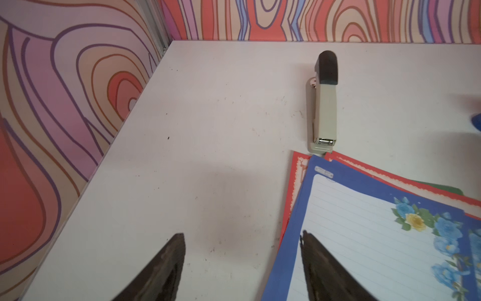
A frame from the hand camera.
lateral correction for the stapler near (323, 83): right
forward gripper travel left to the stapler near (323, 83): 8 in
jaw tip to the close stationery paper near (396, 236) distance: 8 in
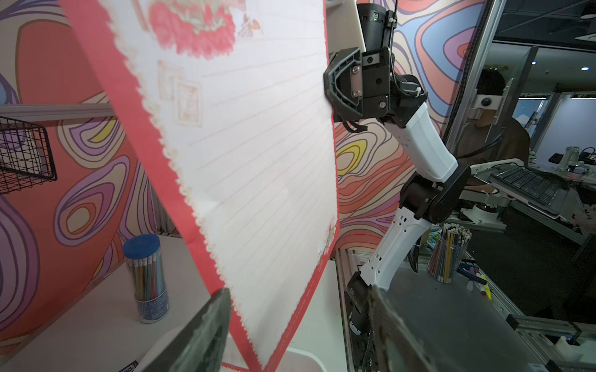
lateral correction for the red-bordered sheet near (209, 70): left
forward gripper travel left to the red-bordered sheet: 1 in
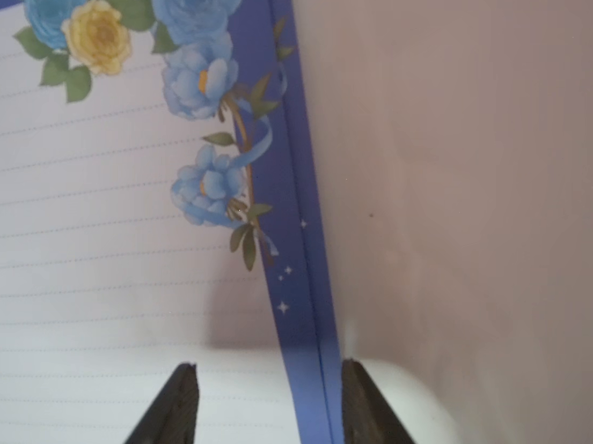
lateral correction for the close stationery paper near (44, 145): left
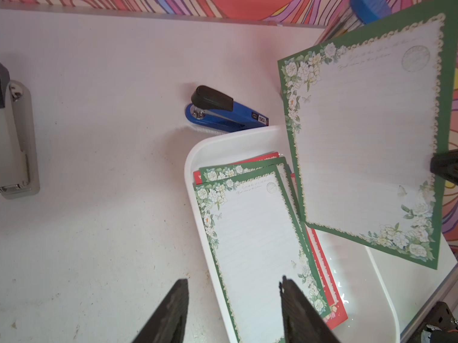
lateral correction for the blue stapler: left
